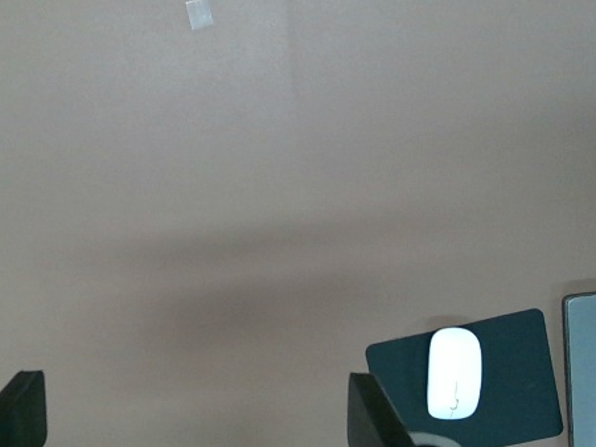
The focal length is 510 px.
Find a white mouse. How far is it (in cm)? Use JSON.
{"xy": [453, 389], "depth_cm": 57.7}
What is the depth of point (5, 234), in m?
0.596
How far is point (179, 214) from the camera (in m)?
0.583
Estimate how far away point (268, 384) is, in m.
0.608
